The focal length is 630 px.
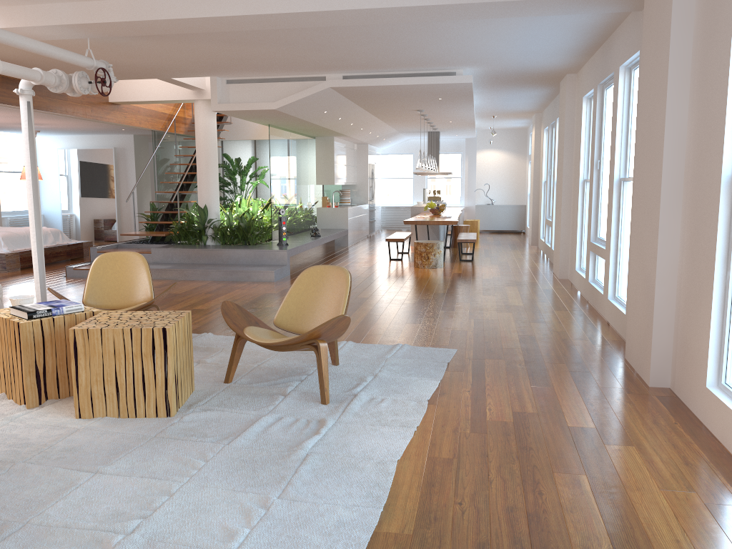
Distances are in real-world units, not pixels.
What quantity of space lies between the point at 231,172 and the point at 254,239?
3574 mm

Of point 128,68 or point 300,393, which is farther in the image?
point 128,68

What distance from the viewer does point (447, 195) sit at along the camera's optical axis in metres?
17.9

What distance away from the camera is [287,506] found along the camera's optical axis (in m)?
2.56

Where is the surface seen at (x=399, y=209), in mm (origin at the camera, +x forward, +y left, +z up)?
(18006, -964, 1838)

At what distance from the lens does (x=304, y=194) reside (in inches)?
488

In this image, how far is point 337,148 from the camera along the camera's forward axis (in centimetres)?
1339

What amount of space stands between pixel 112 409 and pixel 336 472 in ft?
4.76

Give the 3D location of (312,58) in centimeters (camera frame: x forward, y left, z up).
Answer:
(716, 61, 244)

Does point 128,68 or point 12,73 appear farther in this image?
point 128,68

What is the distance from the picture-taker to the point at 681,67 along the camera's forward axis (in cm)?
377

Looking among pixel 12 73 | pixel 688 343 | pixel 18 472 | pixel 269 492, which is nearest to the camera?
pixel 269 492

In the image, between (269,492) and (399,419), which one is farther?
(399,419)

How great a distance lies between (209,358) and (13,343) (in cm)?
136

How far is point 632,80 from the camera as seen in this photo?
18.6 feet

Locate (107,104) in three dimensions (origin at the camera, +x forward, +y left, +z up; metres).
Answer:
(9.80, 3.99, 2.64)

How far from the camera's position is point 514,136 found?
55.0 feet

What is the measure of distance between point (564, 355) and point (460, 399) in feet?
4.42

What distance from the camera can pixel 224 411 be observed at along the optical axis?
11.9ft

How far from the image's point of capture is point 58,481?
2797 mm

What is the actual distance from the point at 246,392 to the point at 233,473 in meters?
1.13

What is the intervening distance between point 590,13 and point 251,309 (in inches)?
165

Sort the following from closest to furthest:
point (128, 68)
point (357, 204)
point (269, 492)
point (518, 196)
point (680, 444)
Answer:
point (269, 492) → point (680, 444) → point (128, 68) → point (357, 204) → point (518, 196)
